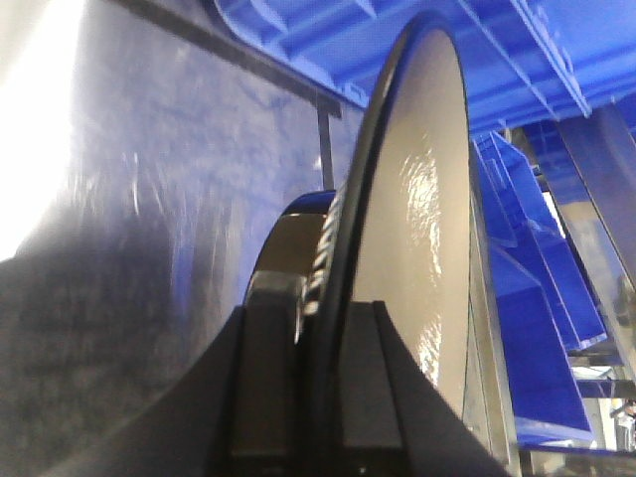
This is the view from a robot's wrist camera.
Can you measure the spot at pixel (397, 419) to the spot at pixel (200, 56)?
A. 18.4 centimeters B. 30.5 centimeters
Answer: B.
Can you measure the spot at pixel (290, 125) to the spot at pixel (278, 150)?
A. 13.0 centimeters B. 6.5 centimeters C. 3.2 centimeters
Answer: C.
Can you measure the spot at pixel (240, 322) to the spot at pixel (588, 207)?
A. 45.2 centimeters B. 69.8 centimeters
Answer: B.
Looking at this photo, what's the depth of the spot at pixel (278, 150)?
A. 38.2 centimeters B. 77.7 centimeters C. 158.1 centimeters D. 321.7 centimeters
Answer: A.
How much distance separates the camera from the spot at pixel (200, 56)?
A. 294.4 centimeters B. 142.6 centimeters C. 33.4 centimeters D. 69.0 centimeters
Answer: C.
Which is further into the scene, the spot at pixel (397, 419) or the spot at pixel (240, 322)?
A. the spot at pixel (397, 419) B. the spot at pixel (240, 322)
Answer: B.
